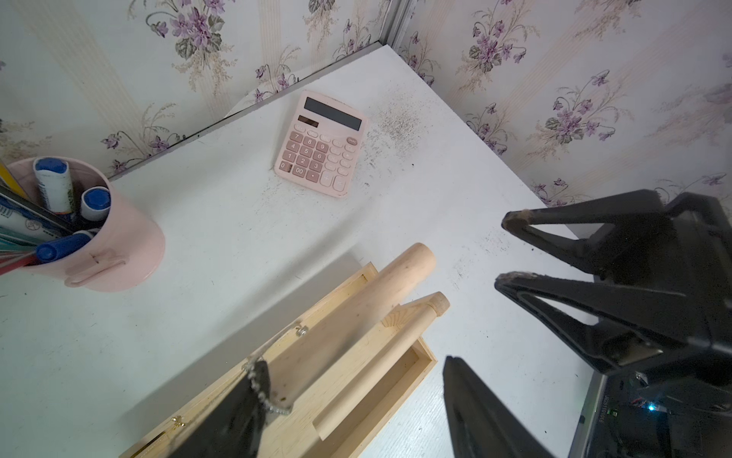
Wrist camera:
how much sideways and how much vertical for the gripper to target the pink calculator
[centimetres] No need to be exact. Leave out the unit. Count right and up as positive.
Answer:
(-6, 0)
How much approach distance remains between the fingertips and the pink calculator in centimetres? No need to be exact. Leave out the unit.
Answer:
36
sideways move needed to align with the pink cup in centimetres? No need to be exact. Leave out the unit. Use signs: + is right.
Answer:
-23
